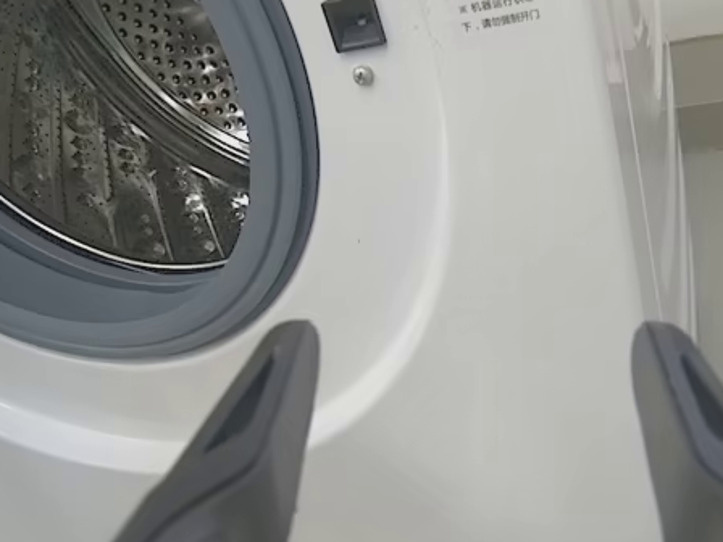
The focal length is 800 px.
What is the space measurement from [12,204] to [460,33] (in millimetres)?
363

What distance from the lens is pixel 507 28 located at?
26.1 cm

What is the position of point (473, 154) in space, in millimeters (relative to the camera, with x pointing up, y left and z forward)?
(44, -42, 295)

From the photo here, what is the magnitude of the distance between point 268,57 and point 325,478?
235 mm

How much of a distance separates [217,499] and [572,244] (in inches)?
9.73

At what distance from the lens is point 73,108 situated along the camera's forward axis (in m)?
0.666

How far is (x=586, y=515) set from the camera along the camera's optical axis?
39.5 cm

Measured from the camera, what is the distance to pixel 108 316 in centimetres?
46.7

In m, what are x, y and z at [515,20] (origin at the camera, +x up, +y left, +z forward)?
(0.085, -0.052, 0.258)

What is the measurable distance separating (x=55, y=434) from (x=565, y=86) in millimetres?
393

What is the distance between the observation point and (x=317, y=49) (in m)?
0.310

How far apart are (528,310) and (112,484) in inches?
12.12

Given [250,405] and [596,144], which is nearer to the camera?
[250,405]

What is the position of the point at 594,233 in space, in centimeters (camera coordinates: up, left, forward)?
(1.4, -8.9, 29.6)

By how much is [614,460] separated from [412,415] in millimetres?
98

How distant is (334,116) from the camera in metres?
0.326

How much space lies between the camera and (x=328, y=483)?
0.443 metres

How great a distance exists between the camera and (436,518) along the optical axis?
43.5 centimetres

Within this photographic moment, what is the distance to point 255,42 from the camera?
314 millimetres

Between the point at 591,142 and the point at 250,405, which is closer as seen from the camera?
the point at 250,405

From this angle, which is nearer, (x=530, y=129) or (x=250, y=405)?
(x=250, y=405)
